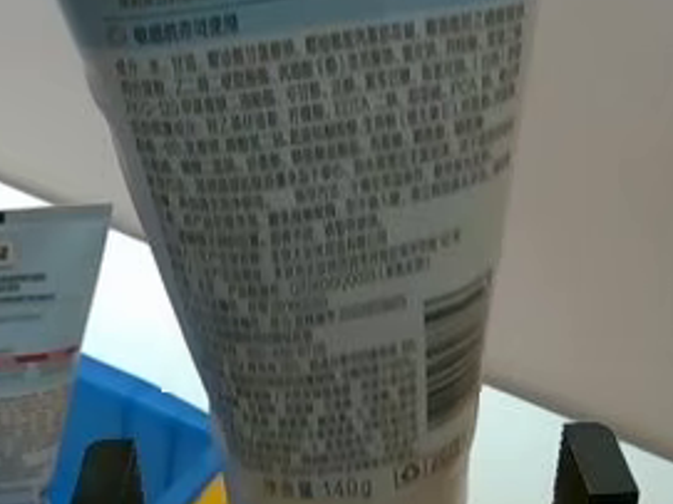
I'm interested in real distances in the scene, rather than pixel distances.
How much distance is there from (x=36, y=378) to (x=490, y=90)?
241 mm

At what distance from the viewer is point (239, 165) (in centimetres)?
11.4

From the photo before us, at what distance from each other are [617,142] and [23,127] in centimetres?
37.8

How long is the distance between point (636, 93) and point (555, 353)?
156 mm

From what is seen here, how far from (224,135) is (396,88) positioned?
20 mm

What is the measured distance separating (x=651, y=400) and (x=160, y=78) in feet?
1.58

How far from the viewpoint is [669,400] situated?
21.01 inches

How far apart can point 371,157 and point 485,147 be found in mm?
16

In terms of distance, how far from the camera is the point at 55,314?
0.31 meters

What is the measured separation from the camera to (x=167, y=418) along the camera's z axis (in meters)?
0.39

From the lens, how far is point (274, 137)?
11.2cm

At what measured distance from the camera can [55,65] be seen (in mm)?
611

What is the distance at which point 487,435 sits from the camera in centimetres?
53.3

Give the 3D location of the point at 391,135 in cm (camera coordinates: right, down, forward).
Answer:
(0.6, -1.3, 11.5)

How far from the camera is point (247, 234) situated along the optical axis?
0.12 meters

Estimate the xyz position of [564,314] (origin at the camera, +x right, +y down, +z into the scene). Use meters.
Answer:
(0.127, 0.035, 0.544)

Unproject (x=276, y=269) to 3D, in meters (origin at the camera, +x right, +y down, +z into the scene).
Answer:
(-0.008, 0.002, 0.124)

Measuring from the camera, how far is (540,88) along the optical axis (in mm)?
504
